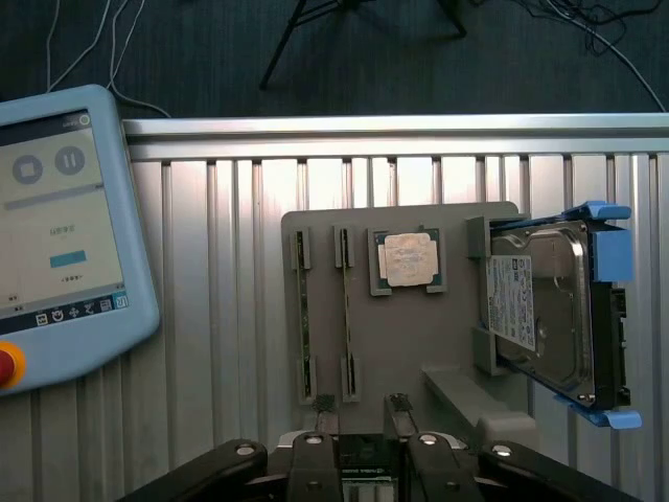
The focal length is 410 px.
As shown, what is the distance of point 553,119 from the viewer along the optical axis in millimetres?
369

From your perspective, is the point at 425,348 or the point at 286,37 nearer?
the point at 425,348

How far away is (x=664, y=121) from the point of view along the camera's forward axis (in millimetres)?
369

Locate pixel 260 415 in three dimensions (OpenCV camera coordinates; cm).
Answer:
(-6.4, 14.0, 36.0)

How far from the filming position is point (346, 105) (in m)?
1.182

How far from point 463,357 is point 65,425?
355mm

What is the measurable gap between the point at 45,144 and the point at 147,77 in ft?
3.301

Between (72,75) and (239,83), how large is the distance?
493mm

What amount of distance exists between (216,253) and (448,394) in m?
0.222

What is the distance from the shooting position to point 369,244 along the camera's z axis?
345 mm

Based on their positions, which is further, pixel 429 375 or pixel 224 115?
pixel 224 115

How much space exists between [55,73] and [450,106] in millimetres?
1154

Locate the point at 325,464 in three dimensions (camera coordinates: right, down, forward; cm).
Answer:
(-0.2, 4.5, 8.8)

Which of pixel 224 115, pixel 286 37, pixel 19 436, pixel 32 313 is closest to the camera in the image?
pixel 32 313

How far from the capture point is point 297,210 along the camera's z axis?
1.186ft

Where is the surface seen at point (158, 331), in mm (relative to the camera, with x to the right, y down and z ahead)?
(-153, 65, 359)

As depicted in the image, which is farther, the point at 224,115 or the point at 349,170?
the point at 224,115

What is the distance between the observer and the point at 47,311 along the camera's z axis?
324mm

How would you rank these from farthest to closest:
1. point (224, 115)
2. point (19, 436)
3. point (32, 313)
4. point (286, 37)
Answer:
1. point (224, 115)
2. point (286, 37)
3. point (19, 436)
4. point (32, 313)

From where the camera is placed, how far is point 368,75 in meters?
1.188

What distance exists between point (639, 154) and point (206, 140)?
1.285 ft

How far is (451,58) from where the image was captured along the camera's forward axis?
1198mm

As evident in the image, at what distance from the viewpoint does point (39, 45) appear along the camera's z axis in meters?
1.194
